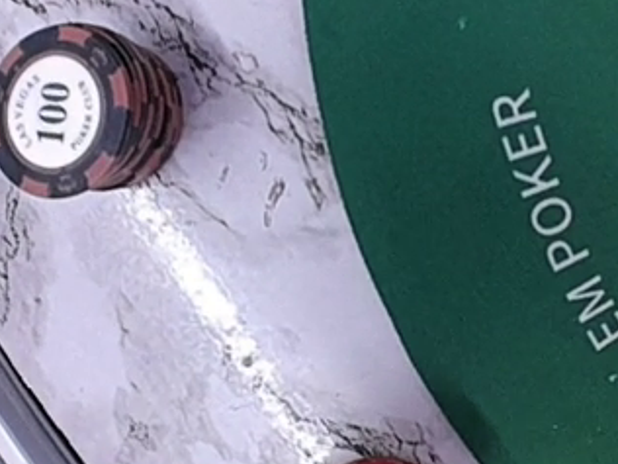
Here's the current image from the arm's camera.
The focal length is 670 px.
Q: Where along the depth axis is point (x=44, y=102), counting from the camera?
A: about 14.6 cm
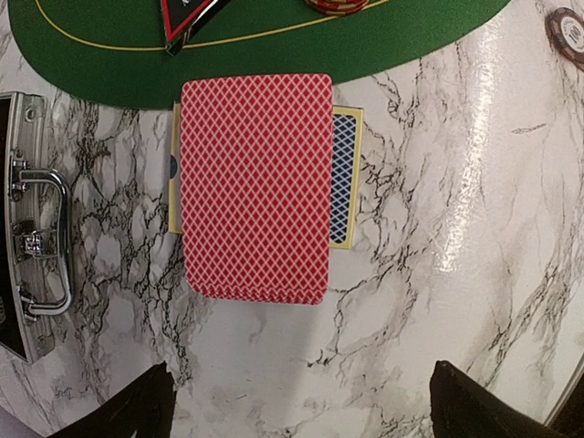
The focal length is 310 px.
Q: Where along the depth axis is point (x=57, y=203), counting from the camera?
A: about 17.1 cm
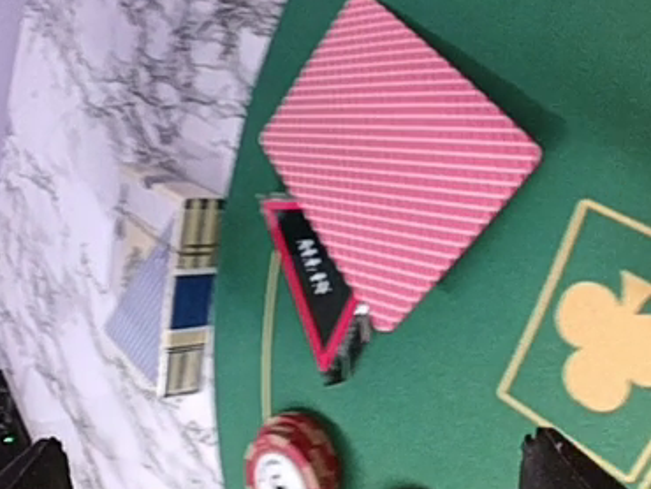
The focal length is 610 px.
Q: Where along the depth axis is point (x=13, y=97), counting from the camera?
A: about 49.3 cm
